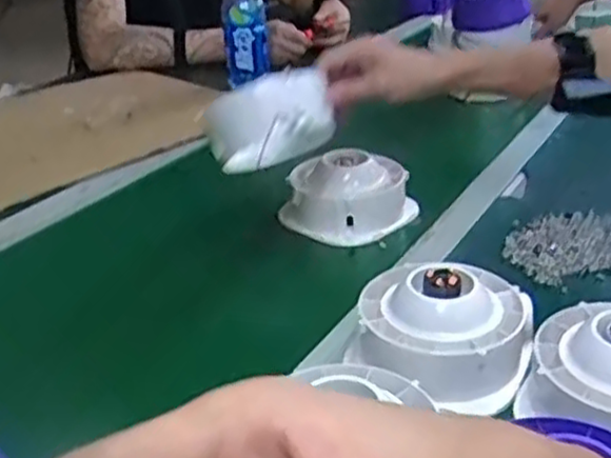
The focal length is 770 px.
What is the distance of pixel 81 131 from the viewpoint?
111.4cm

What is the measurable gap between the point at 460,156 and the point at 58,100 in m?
0.663

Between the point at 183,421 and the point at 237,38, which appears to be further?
the point at 237,38

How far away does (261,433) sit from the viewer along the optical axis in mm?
164

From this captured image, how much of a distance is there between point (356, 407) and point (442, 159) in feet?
4.025

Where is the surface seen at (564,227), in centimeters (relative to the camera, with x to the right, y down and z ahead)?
(26.8, -0.1, 78.8)

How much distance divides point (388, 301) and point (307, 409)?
0.435m

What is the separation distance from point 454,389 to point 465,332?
0.042m

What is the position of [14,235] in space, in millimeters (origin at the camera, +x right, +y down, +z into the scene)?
(-324, 7, 882)

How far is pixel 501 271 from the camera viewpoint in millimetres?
720

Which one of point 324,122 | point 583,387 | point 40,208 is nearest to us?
point 583,387

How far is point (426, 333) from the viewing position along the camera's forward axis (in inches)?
22.61

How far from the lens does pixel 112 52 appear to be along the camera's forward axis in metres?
1.365

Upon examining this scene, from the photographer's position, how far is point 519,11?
109.2cm

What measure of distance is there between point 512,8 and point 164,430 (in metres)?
1.053

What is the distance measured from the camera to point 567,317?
579 mm

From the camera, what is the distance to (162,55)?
1.382 m

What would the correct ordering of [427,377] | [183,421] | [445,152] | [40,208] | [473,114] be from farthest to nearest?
[445,152] → [473,114] → [40,208] → [427,377] → [183,421]

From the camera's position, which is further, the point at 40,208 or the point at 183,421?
the point at 40,208

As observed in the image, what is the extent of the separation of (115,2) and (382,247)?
0.853 m

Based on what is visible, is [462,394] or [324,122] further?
[324,122]

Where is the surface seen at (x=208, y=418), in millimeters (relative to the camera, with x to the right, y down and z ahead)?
(-20, 39, 163)

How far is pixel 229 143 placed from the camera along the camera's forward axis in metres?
0.720
